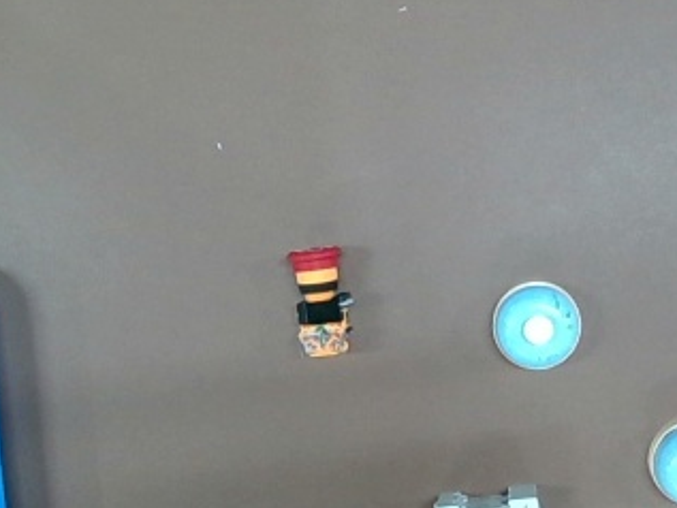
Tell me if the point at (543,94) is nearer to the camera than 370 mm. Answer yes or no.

no

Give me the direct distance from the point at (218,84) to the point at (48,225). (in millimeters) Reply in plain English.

roughly 168 mm

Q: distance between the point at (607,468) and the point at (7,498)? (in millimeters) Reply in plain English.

The distance is about 463 mm.

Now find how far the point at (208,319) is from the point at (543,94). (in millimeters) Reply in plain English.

Roughly 298 mm.

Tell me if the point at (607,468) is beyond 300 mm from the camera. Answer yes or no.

yes

